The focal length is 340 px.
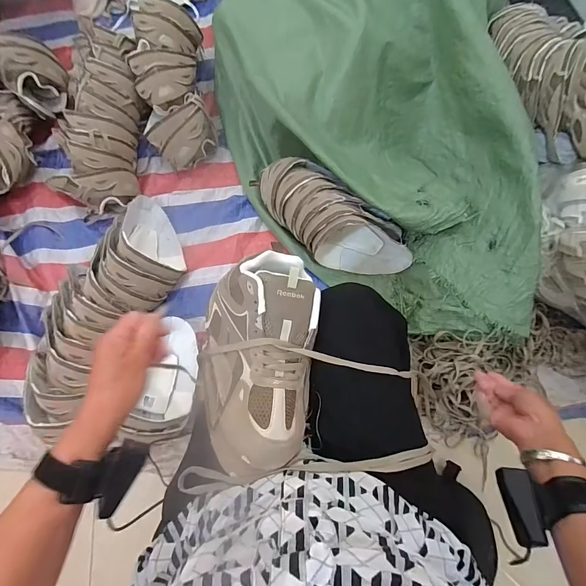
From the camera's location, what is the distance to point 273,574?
0.23m

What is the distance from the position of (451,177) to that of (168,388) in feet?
2.70

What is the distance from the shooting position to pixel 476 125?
28.86 inches

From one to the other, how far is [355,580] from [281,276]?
0.884 ft

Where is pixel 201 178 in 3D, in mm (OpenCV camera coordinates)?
(-249, -311, 931)

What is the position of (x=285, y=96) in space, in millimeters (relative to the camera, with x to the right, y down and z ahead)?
(-17, -424, 744)

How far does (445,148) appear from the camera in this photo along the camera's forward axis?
0.82 metres

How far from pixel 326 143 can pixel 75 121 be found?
1.967 feet

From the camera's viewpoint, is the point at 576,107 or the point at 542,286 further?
the point at 542,286

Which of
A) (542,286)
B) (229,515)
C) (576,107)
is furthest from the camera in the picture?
(542,286)

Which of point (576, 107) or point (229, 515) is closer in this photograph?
point (229, 515)

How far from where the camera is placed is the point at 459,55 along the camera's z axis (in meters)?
0.69

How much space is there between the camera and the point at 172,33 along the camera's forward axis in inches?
33.62

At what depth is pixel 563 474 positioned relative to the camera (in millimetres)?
372

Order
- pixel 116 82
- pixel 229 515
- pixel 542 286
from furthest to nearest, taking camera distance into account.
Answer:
pixel 116 82 > pixel 542 286 > pixel 229 515

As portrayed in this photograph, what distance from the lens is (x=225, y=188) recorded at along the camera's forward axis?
91.8 centimetres

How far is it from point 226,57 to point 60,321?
69.6 centimetres

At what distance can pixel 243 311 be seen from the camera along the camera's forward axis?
0.39 m

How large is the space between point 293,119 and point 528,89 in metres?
0.49

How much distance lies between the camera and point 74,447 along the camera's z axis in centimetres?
31.1

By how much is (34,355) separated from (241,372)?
600 millimetres

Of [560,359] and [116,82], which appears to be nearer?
[560,359]

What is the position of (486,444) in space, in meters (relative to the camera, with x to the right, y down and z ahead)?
(0.418, 0.327, 0.744)
